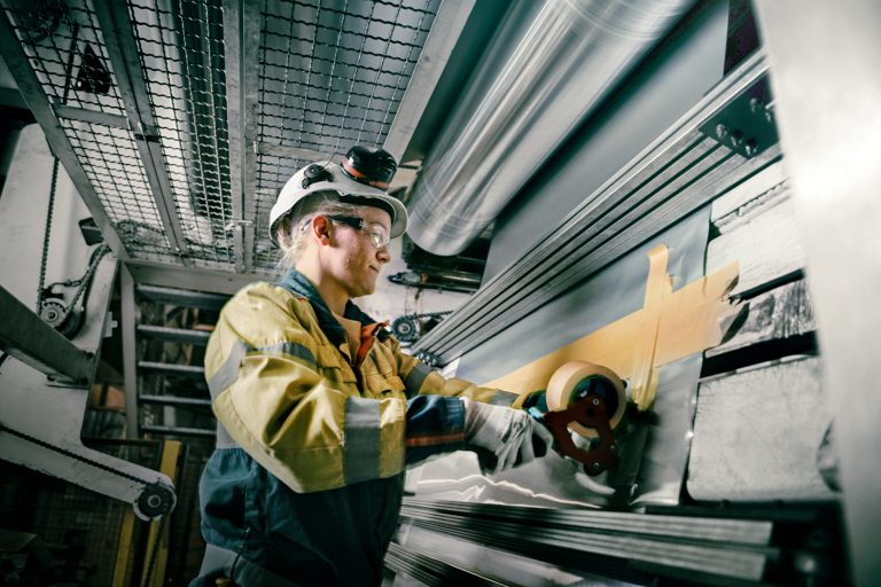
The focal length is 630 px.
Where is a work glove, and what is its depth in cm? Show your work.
Location: (503, 436)
Opposite edges: (465, 423), (546, 451)
Span in pixels = √((546 - 465)² + (451 - 423)²) = 86 px
True span ≈ 14.6 cm
Depth = focal length · true span / span in pixels = 630 · 14.6 / 86 = 107.0 cm
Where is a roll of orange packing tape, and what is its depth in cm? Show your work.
Location: (576, 377)
Opposite edges: (551, 377), (625, 408)
Span in pixels = √((625 - 551)² + (408 - 377)²) = 80 px
True span ≈ 13.9 cm
Depth = focal length · true span / span in pixels = 630 · 13.9 / 80 = 109.5 cm
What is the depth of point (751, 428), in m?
0.863
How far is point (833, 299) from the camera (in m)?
0.532
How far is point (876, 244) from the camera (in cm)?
53.4
